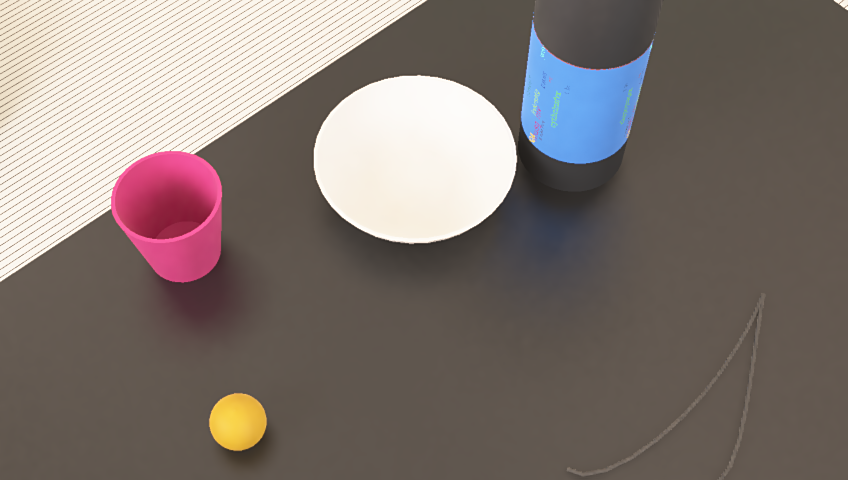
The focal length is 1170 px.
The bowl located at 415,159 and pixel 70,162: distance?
about 46.6 inches
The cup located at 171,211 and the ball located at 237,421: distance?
about 7.8 inches
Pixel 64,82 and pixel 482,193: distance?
about 53.2 inches
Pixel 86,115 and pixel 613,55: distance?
about 56.1 inches
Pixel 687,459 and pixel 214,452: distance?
about 13.3 inches
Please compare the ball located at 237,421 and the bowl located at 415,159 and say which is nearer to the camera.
the ball
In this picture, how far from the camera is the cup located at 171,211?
about 36.2 inches
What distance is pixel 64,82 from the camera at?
about 81.7 inches
